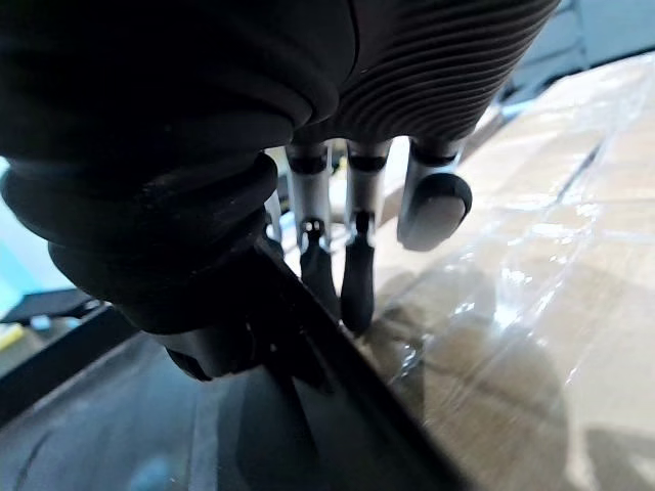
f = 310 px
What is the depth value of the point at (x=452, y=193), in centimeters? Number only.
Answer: 10.2
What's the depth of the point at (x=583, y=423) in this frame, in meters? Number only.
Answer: 0.084
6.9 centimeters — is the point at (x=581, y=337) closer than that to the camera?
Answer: no
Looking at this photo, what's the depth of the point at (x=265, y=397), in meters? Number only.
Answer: 0.099
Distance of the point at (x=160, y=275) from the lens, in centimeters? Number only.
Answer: 6.1
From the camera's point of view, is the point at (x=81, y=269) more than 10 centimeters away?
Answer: no
